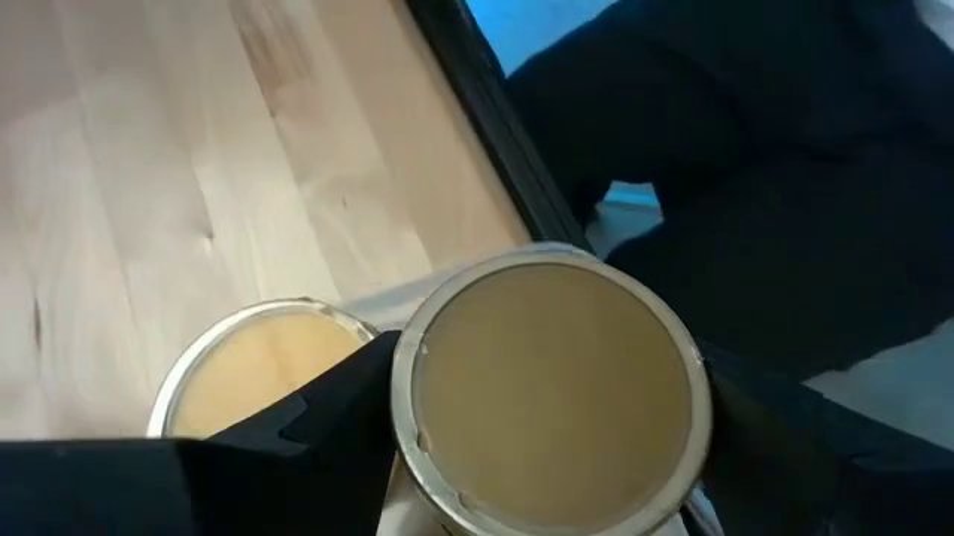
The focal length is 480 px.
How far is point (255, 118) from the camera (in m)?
0.26
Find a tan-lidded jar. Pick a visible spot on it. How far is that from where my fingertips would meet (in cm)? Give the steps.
Where the fingertips would meet: pixel (526, 357), depth ≈ 11.0 cm
Tan-lidded jar: pixel (552, 410), depth ≈ 8.4 cm
Forward = object depth - fingertip depth = 8.4 - 11.0 = -2.6 cm
Right of the fingertips ≈ 0.2 cm
Down from the fingertips ≈ 0.5 cm
Distance = sqrt(forward^2 + right^2 + down^2) = sqrt((-2.6)^2 + 0.2^2 + 0.5^2) = 2.7 cm
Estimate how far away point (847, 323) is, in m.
0.37
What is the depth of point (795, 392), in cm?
7.4
